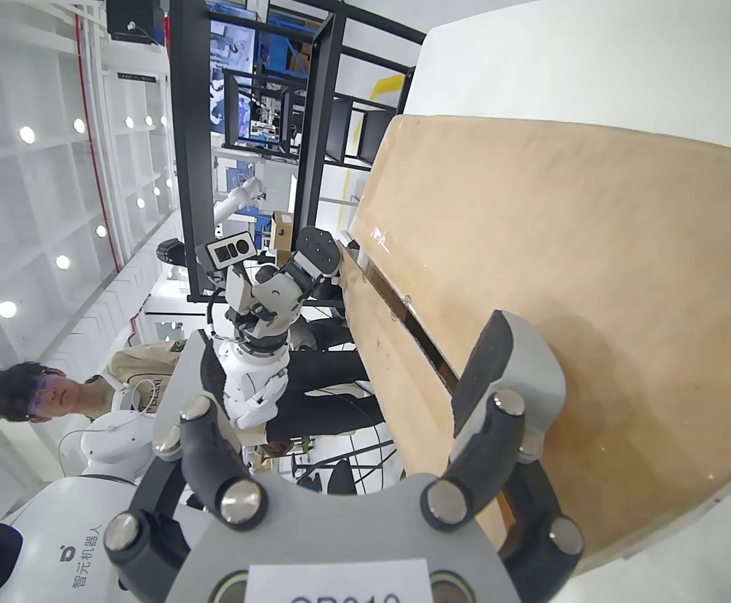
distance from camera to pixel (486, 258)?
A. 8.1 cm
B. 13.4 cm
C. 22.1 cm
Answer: B. 13.4 cm
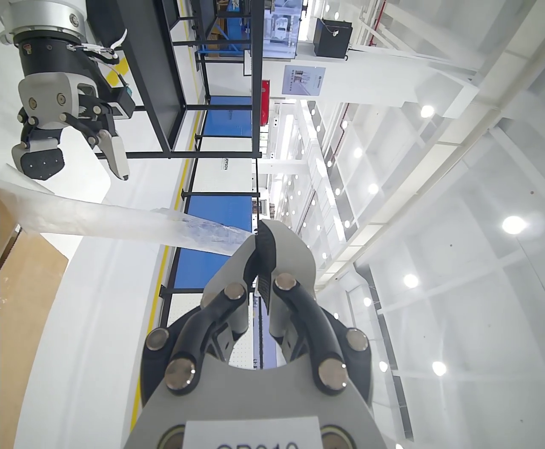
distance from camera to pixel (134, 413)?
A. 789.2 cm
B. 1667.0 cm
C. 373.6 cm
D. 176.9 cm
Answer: D. 176.9 cm
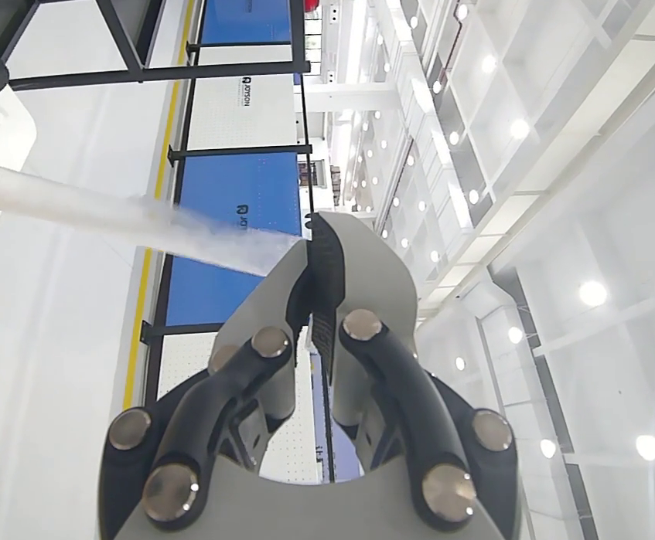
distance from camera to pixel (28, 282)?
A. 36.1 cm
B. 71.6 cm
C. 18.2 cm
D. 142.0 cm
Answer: D. 142.0 cm
